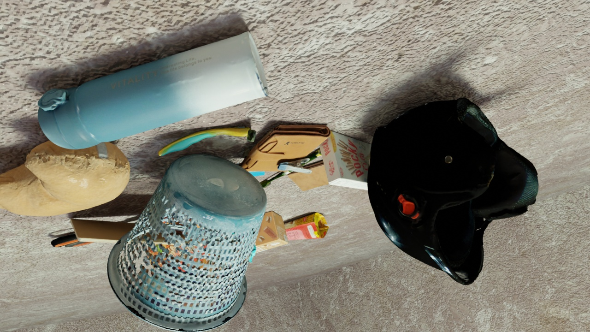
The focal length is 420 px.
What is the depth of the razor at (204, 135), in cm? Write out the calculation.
Opposite edges: (160, 149), (255, 135)
Real span across the view ≈ 13.2 cm
Apparent span = √((255 − 160)² + (149 − 135)²) = 96 px
Depth = focal length × real span ÷ apparent span = 420 × 13.2 ÷ 96 = 57.8 cm
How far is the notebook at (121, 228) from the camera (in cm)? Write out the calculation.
Opposite edges: (74, 232), (164, 237)
Real span across the view ≈ 16.7 cm
Apparent span = √((164 − 74)² + (237 − 232)²) = 90 px
Depth = focal length × real span ÷ apparent span = 420 × 16.7 ÷ 90 = 77.9 cm
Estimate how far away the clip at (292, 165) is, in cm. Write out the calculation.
Opposite edges: (278, 165), (309, 161)
Real span across the view ≈ 5.1 cm
Apparent span = √((309 − 278)² + (165 − 161)²) = 31 px
Depth = focal length × real span ÷ apparent span = 420 × 5.1 ÷ 31 = 69.1 cm
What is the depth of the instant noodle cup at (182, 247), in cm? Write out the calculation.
Opposite edges: (144, 235), (206, 246)
Real span across the view ≈ 14.1 cm
Apparent span = √((206 − 144)² + (246 − 235)²) = 63 px
Depth = focal length × real span ÷ apparent span = 420 × 14.1 ÷ 63 = 94.0 cm
